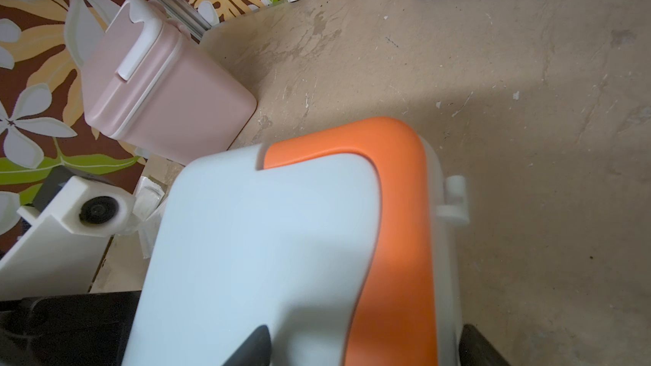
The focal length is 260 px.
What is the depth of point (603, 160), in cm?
19.6
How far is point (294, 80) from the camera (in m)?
0.41
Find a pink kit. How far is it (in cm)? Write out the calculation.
Location: (163, 99)
Edges: (126, 141), (197, 46)
Apparent size = √((197 − 126)² + (141 − 46)²) = 119 px
Physical size ≈ 14.8 cm
Depth = focal length × physical size ÷ apparent size = 260 × 14.8 ÷ 119 = 32.3 cm
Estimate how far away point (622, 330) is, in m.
0.17
